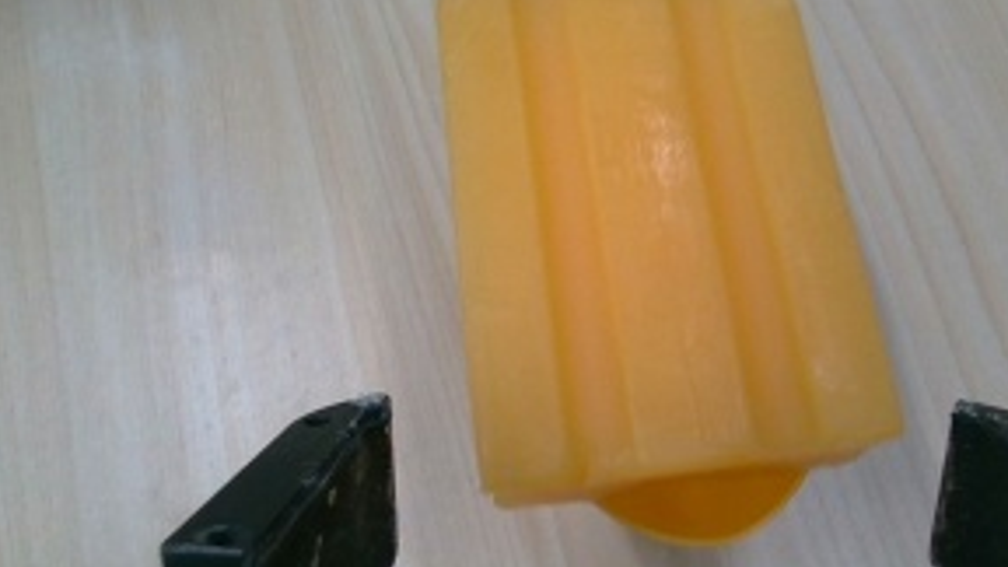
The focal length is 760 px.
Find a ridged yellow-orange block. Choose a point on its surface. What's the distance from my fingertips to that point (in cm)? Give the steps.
Where the fingertips would meet: at (650, 428), depth ≈ 11.2 cm
Ridged yellow-orange block: at (680, 365), depth ≈ 12.9 cm
Ahead = object depth - fingertip depth = 12.9 - 11.2 = 1.7 cm
Right of the fingertips ≈ 0.6 cm
Down from the fingertips ≈ -1.0 cm
Total distance = √(ahead² + right² + down²) = √(1.7² + 0.6² + (-1.0)²) = 2.1 cm
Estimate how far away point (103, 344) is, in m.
0.22
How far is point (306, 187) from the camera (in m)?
0.23
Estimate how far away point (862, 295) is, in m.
0.13
